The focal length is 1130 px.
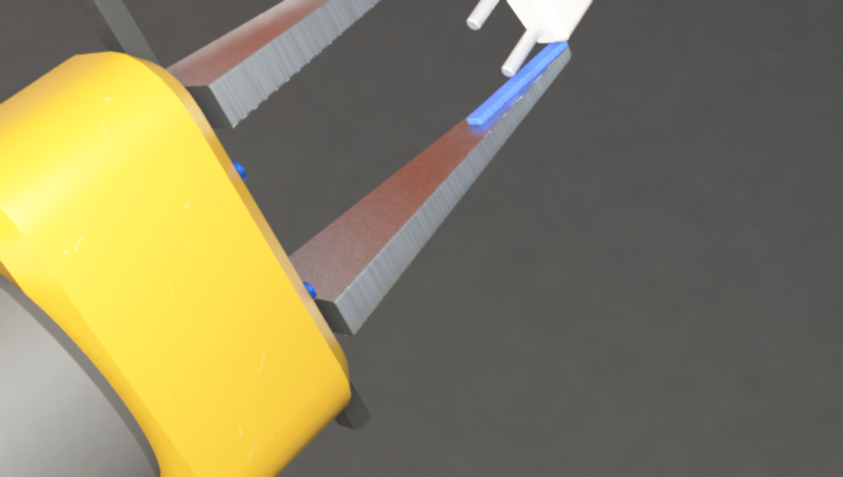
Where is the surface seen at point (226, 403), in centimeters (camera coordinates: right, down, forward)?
(-4.2, 3.6, 24.3)

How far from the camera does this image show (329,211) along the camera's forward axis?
1669mm

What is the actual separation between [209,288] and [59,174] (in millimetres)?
40

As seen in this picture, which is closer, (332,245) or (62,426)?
(62,426)

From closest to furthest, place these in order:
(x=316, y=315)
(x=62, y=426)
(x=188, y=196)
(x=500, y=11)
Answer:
(x=62, y=426) → (x=188, y=196) → (x=316, y=315) → (x=500, y=11)

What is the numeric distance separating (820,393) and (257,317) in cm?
132.2

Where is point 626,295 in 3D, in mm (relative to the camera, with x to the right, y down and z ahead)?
(281, 78, 1547)

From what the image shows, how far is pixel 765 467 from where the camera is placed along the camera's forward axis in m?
1.38

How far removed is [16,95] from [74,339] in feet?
0.19

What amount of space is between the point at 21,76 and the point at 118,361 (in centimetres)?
179.4

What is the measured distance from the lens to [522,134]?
1.74m

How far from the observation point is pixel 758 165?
1.67 meters

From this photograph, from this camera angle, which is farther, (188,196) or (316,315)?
(316,315)

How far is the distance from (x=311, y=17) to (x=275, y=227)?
1.41 meters

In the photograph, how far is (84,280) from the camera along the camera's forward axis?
220 millimetres

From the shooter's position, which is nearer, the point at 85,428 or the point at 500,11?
the point at 85,428

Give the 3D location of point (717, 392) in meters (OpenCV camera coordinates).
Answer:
(0.379, 0.197, 1.448)

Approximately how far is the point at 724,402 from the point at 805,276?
0.782ft

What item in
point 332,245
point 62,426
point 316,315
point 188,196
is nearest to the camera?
point 62,426

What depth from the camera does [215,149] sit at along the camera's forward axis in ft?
0.78

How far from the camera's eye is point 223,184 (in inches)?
9.40

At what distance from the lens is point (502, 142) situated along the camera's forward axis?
0.32 m

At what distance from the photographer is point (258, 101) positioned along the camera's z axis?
0.832 feet
